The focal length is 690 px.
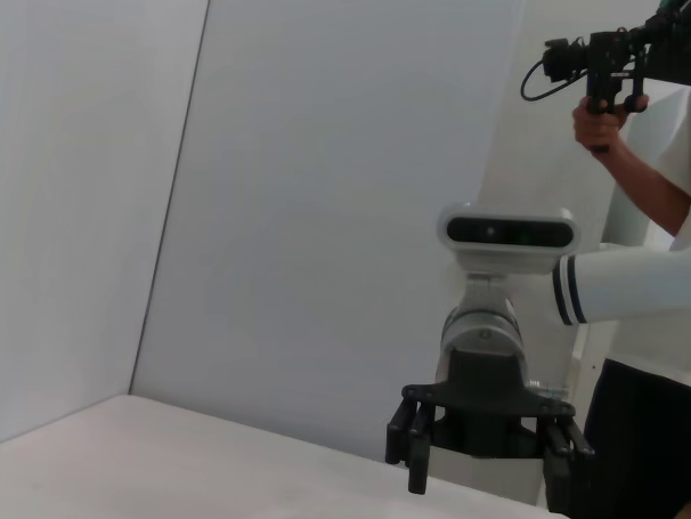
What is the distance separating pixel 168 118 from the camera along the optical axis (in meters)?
0.835

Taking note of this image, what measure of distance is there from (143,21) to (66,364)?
14.65 inches

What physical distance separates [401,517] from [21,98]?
0.526 meters

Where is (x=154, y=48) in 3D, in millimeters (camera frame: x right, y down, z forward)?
(-210, -232, 770)

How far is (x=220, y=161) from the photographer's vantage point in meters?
0.881

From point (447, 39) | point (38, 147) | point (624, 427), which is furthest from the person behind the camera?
point (624, 427)

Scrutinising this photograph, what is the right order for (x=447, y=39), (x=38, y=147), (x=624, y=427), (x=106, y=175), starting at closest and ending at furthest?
(x=38, y=147) < (x=106, y=175) < (x=447, y=39) < (x=624, y=427)

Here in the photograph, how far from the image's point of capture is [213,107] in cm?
88.0

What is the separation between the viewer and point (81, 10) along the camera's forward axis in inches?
24.85

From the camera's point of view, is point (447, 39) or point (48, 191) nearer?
point (48, 191)

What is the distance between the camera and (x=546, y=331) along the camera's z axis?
66.40 inches

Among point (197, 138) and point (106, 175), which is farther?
point (197, 138)

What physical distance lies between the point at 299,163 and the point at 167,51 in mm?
201

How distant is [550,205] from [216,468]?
1232 millimetres

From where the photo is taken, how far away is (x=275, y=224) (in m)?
0.879

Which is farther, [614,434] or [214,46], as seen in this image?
[614,434]

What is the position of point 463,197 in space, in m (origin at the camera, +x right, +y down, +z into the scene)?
(0.146, -0.077, 0.862)

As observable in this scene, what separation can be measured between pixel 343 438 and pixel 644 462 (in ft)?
1.973

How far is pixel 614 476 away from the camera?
1220mm

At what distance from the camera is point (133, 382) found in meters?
0.900

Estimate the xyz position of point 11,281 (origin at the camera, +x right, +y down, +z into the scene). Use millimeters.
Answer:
(-296, 19, 624)

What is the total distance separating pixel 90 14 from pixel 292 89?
28.5 cm

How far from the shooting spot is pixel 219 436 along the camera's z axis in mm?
825
